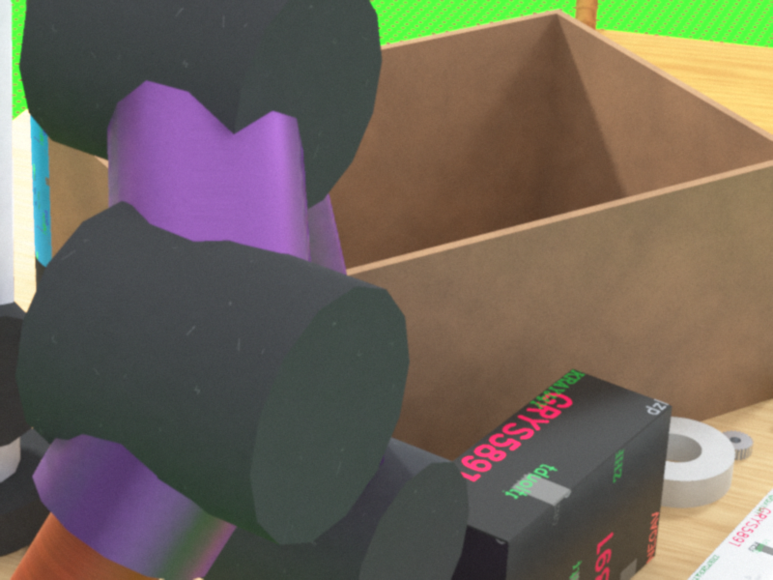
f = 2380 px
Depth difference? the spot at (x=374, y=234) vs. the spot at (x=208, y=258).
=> 0.76 meters
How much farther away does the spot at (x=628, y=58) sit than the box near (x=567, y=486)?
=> 0.33 meters
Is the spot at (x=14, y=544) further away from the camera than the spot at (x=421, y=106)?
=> no
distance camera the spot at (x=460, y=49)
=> 1.58 meters
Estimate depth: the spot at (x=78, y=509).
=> 0.86 meters
